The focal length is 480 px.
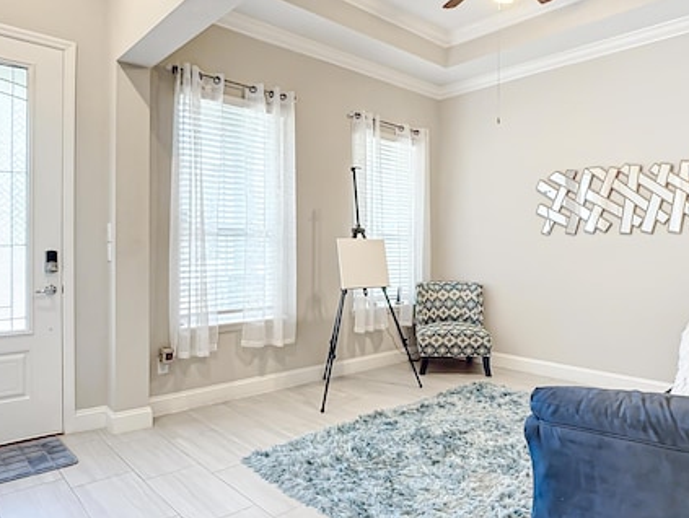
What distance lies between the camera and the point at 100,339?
3.39m

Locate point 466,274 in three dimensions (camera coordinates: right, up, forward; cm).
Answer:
(137, -17, 528)

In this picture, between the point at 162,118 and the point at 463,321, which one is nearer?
the point at 162,118

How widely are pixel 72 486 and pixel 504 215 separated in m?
4.19

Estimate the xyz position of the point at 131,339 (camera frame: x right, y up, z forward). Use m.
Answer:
(-1.44, -0.54, 3.34)

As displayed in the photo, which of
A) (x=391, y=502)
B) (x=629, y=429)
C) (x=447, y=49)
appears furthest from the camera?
(x=447, y=49)

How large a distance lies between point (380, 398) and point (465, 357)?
3.61 feet

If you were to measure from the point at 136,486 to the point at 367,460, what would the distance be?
1244 mm

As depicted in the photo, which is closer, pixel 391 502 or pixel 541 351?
pixel 391 502

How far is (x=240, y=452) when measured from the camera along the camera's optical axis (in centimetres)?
300

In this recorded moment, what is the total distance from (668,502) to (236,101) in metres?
3.72

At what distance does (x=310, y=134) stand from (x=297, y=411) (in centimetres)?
242

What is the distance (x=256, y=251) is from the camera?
4.04 meters

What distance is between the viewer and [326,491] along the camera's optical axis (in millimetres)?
2485

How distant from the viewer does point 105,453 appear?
3.00m

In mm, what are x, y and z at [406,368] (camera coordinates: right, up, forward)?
(658, -1142, 4999)

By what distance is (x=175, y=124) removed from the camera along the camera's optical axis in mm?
3612

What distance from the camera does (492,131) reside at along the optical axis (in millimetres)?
5024

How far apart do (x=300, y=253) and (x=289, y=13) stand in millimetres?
1989

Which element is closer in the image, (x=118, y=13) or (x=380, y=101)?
(x=118, y=13)

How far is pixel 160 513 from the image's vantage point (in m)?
2.34

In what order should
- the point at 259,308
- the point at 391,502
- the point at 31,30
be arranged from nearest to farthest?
1. the point at 391,502
2. the point at 31,30
3. the point at 259,308

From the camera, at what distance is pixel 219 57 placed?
3840 millimetres
